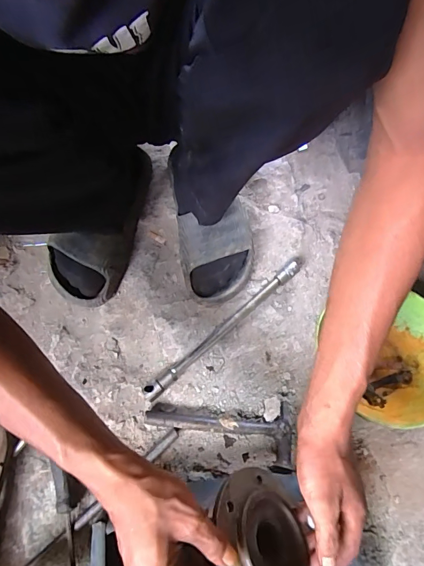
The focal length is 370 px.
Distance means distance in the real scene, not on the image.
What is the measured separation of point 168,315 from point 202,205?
0.643 ft

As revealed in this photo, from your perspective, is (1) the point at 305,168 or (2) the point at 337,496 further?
(1) the point at 305,168

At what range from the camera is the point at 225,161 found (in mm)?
338

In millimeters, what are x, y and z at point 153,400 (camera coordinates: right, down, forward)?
(-85, 169, 536)

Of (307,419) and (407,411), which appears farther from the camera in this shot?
(407,411)

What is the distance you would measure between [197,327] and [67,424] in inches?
11.33

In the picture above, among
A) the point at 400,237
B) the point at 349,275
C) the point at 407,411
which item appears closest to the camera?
the point at 400,237

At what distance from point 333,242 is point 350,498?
1.307 ft

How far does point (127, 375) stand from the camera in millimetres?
546

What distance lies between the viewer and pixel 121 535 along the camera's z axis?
0.296 m

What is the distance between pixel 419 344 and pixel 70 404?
485 millimetres

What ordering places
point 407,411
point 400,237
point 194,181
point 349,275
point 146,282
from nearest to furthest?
point 400,237 → point 349,275 → point 194,181 → point 407,411 → point 146,282

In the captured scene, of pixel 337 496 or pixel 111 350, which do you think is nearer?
pixel 337 496

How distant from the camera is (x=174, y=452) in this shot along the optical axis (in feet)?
1.712

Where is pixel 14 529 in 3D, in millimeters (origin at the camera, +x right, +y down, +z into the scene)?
(-259, 322, 485)

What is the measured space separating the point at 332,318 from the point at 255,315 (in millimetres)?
241

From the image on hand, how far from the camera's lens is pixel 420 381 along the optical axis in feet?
1.737

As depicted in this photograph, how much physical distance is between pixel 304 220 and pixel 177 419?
379mm

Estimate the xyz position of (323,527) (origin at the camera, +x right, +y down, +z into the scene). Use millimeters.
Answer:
(94, 204, 311)

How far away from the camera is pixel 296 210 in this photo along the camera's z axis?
63.7cm

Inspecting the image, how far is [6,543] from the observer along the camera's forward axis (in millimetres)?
481

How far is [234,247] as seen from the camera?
0.549m

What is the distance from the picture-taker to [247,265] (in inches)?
22.31
